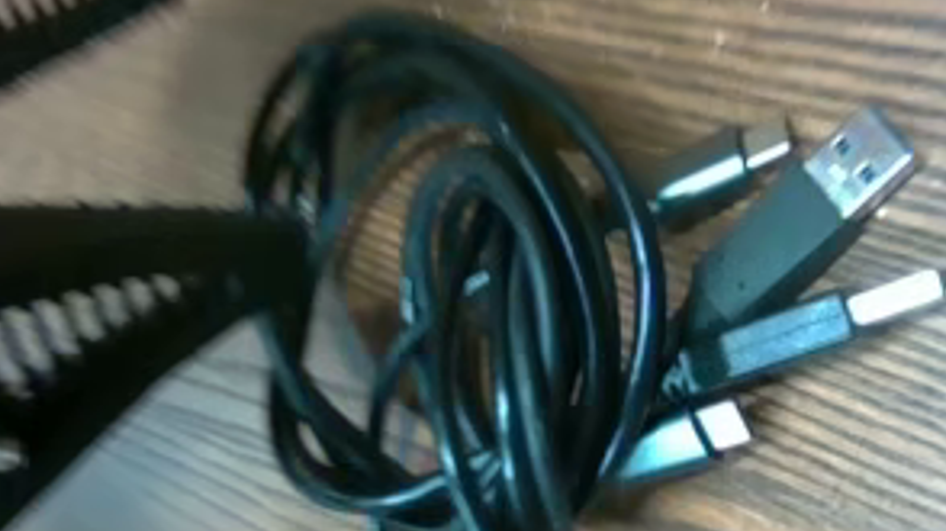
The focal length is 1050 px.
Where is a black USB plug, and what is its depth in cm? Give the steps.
Position in the image: (806, 220)
Opposite edges: (687, 340), (894, 133)
Size in pixels = √((894 − 687)² + (340 − 133)²) = 293 px
Real size ≈ 4.4 cm
Distance = focal length × real size ÷ size in pixels = 1050 × 4.4 ÷ 293 = 15.8 cm
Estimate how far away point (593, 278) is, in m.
0.17
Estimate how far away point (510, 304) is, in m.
0.17
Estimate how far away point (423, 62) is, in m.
0.20
